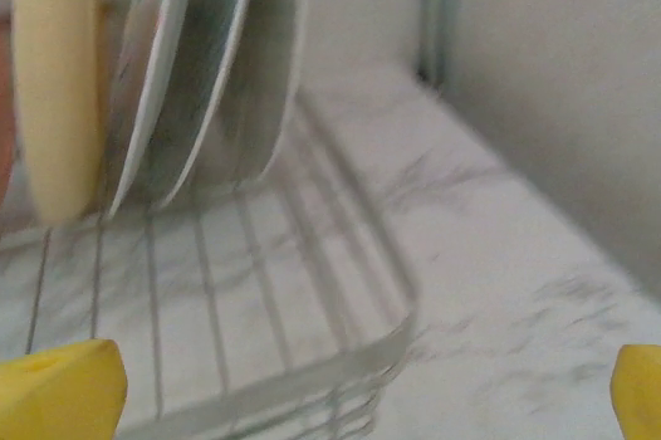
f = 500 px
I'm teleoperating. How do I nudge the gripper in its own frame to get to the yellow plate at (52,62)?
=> 6.0 inches to the left / 0.9 inches up / 6.6 inches forward
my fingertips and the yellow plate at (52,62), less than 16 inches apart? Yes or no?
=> Yes
